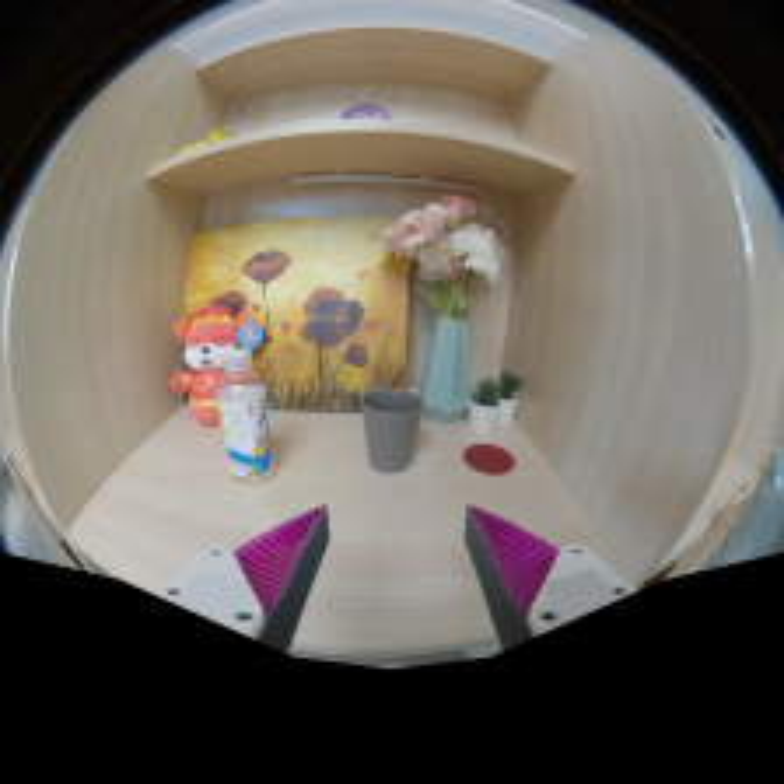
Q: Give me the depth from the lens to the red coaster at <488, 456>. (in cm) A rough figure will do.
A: 49 centimeters
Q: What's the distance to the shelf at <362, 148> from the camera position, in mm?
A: 384 millimeters
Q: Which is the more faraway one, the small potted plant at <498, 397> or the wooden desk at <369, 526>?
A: the small potted plant
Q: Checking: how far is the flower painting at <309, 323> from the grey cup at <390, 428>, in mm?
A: 298 millimeters
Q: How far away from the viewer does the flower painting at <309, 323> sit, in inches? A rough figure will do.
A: 23 inches
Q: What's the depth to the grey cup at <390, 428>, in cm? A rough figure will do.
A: 40 centimeters
